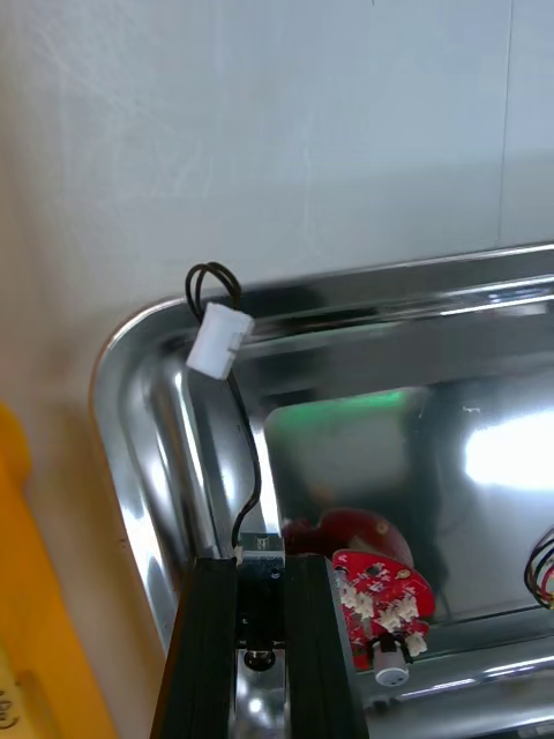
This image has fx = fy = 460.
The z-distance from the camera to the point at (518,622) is 24.8 centimeters.
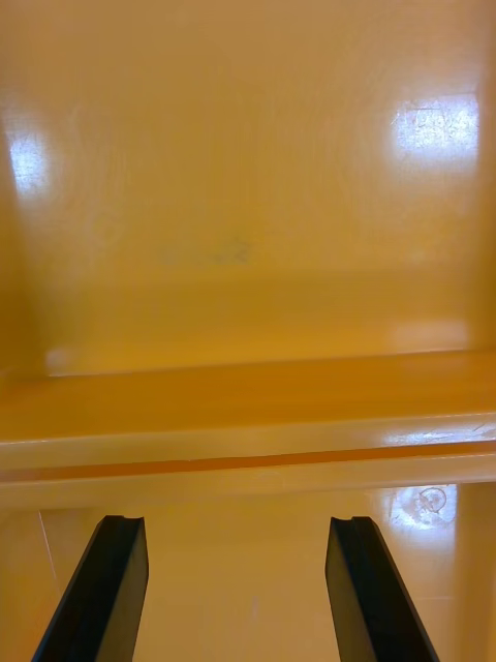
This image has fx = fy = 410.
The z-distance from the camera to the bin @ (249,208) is 21.3 centimeters.
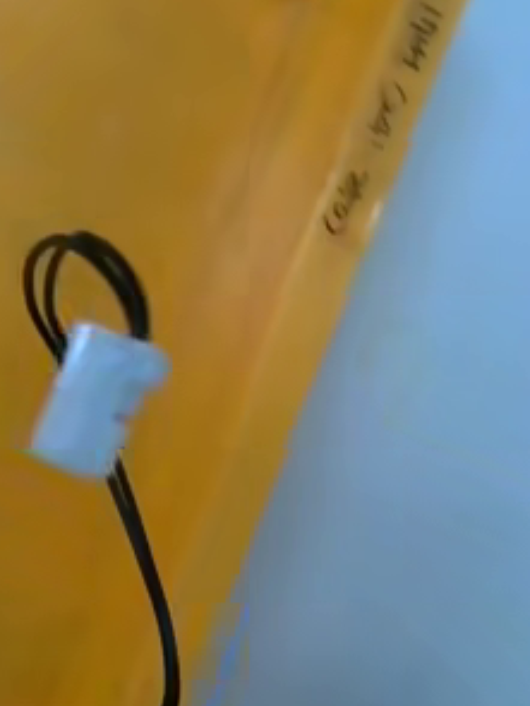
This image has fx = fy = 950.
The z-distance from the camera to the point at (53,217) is 27.2 centimeters.
